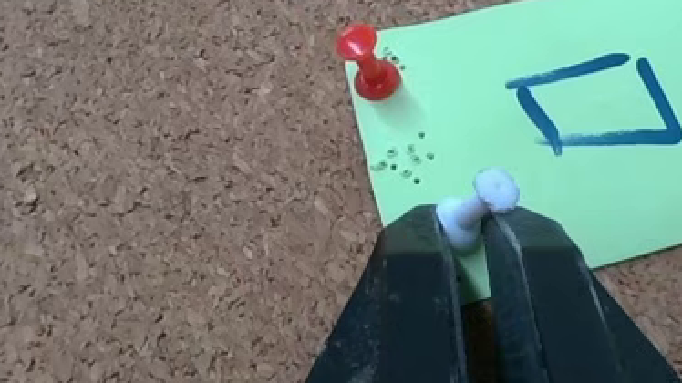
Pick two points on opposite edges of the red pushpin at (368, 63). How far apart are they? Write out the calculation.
True span ≈ 1.4 cm
Opposite edges: (350, 28), (385, 97)
Span in the image = √((385 − 350)² + (97 − 28)²) = 77 px
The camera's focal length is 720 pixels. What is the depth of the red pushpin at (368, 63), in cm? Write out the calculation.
Depth = focal length × true span / span in the image = 720 × 1.4 / 77 = 13.1 cm
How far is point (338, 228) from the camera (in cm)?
11.1
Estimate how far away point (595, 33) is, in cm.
12.6
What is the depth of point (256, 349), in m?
0.102
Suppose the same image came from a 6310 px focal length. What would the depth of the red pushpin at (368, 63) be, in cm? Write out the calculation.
Depth = focal length × true span / span in the image = 6310 × 1.4 / 77 = 114.7 cm
